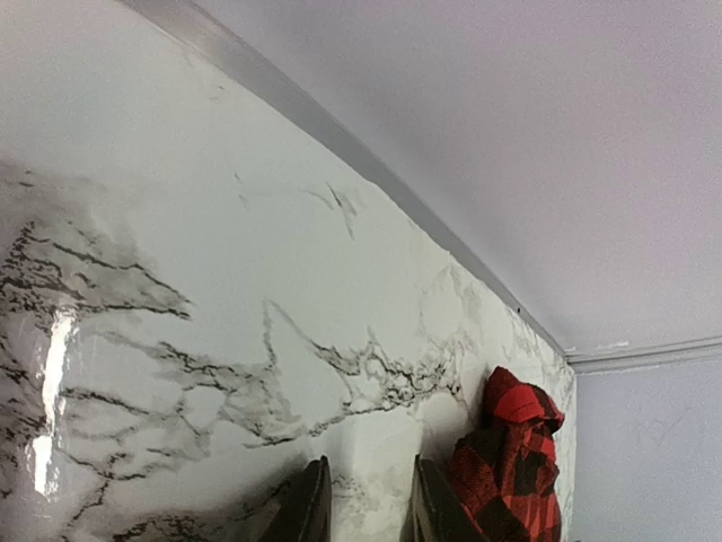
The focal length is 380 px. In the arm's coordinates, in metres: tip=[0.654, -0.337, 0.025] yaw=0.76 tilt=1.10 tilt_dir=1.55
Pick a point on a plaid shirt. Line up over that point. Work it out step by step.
Plaid shirt: at (504, 463)
Where the gripper would land: (330, 469)
Offset right in the picture ~ 0.085 m
Offset up in the picture ~ -0.015 m
Picture right, in the arm's axes = (cos(yaw), sin(yaw)) = (cos(0.76), sin(0.76)) = (0.725, 0.689)
Picture up, in the arm's axes = (-sin(yaw), cos(yaw)) = (-0.689, 0.725)
Move = offset right * picture right + offset up * picture up = 0.085 * (0.725, 0.689) + (-0.015) * (-0.689, 0.725) = (0.072, 0.048) m
Target = tip + move = (0.654, -0.337) + (0.072, 0.048) = (0.726, -0.289) m
Length of the move = sqrt(0.072**2 + 0.048**2) = 0.087 m
Lined up before the move (within 0.02 m)? 0.087 >= 0.02, so no
